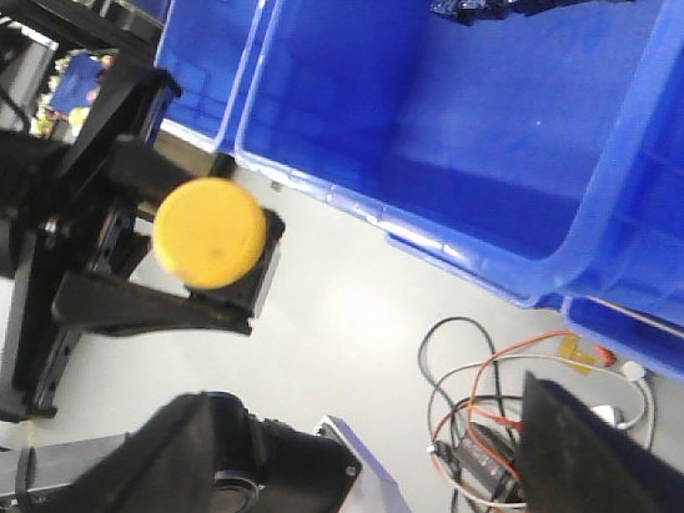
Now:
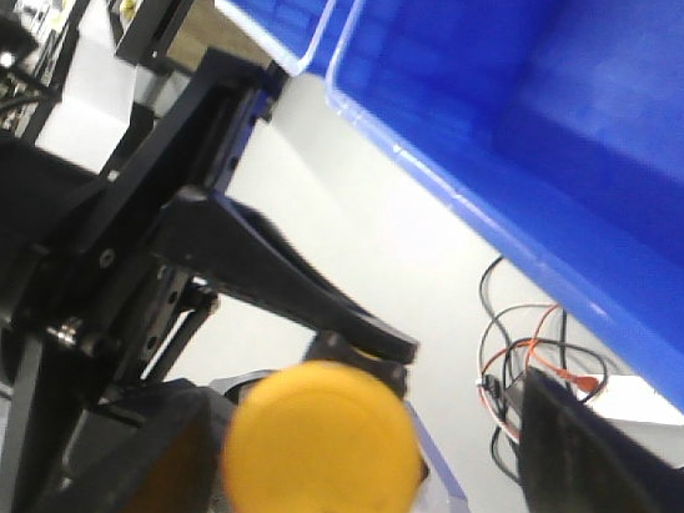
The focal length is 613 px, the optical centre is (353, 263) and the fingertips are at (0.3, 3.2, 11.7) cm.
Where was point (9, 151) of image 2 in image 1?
[7, 134]
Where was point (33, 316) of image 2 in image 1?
[29, 212]
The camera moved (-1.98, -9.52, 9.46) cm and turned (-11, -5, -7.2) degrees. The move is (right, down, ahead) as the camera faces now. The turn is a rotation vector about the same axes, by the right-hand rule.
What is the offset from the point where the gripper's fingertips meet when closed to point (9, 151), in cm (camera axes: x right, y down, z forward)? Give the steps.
In image 1: (7, 134)
Lens distortion: small
Without the rotation = (7, 134) rotated by (11, 5, 7.2) degrees = (81, -28)
Disparity in y = -28 - 151 = -179 px
Pixels from centre = -28 - 263 = -291 px
Depth = (focal length × move down - pixels from centre × move ahead) / disparity = (613 × (-9.52) - (-291) × 9.46) / (-179) = (-5835.76 - (-2752.86)) / (-179) = -3082.9 / (-179) = 17.2 cm
Right of the camera = (x - centre x) × depth / focal length = (9 - 353) × 17.2 / 613 = -9.7 cm
Down from the camera = (y - centre y) × depth / focal length = (151 - 263) × 17.2 / 613 = -3.1 cm
Offset = (right, down, depth) - fingertips = (-9.7, -3.1, 17.2) - (0.3, 3.2, 11.7) = (-10.0, -6.3, 5.5) cm
If I closed now, would that point be between the fingertips? no
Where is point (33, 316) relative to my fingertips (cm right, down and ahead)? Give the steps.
In image 1: (29, 212)
Lens distortion: small
Without the rotation = (29, 212) rotated by (11, 5, 7.2) degrees = (99, 57)
Disparity in y = 57 - 316 = -259 px
Pixels from centre = 57 - 263 = -206 px
Depth = (focal length × move down - pixels from centre × move ahead) / disparity = (613 × (-9.52) - (-206) × 9.46) / (-259) = (-5835.76 - (-1948.76)) / (-259) = -3887 / (-259) = 15.0 cm
Right of the camera = (x - centre x) × depth / focal length = (33 - 353) × 15.0 / 613 = -7.8 cm
Down from the camera = (y - centre y) × depth / focal length = (316 - 263) × 15.0 / 613 = 1.3 cm
Offset = (right, down, depth) - fingertips = (-7.8, 1.3, 15.0) - (0.3, 3.2, 11.7) = (-8.1, -1.9, 3.3) cm
If I closed now, would that point be between the fingertips? no
